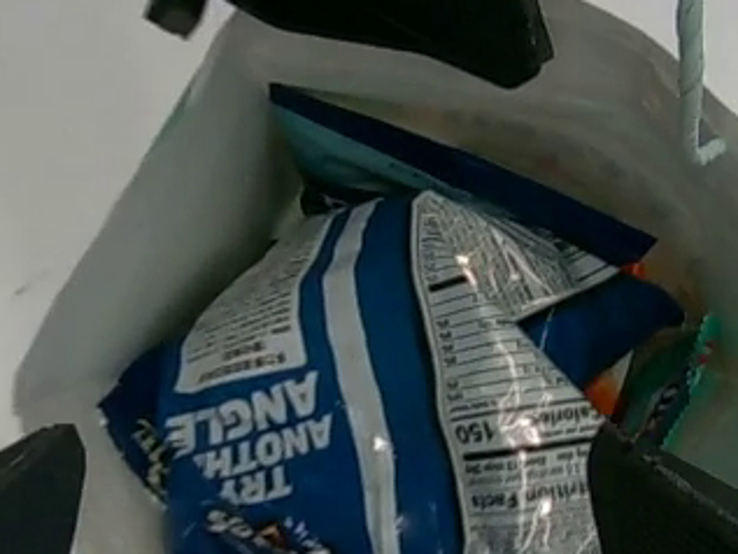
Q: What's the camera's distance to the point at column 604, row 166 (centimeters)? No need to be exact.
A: The point at column 604, row 166 sits about 27 cm away.
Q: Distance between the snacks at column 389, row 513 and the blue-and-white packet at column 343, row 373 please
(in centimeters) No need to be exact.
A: 4 cm
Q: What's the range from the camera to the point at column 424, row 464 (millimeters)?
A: Roughly 250 mm from the viewpoint.
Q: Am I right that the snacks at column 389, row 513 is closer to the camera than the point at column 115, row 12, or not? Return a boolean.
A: true
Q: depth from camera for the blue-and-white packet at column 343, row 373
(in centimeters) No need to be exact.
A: The camera is 26 cm from the blue-and-white packet at column 343, row 373.
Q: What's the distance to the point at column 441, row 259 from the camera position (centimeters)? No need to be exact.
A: Estimated at 27 cm.
